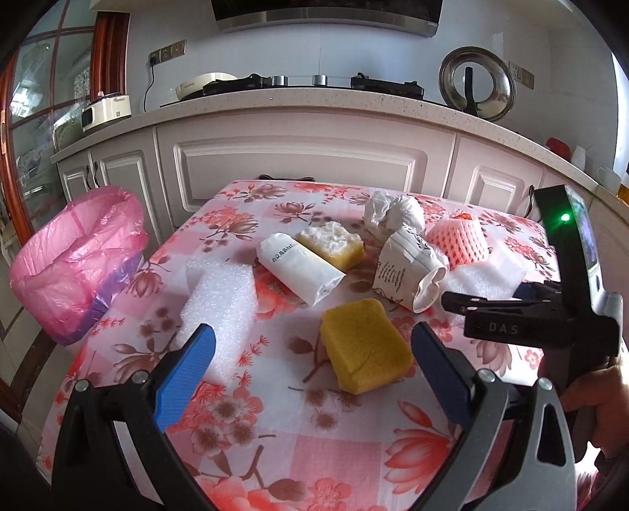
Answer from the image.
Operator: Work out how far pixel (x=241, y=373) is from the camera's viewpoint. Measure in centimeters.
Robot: Maybe 16.3 cm.
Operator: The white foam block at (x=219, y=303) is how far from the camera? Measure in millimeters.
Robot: Depth: 154 mm.
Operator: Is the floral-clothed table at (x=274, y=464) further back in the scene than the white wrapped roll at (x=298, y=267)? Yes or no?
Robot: no
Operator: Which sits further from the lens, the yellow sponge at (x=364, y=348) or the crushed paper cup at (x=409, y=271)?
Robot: Looks like the crushed paper cup.
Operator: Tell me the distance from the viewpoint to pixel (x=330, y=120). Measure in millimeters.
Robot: I'd estimate 435 mm.
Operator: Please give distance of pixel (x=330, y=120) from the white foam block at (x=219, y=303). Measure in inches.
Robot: 17.0 in or so.
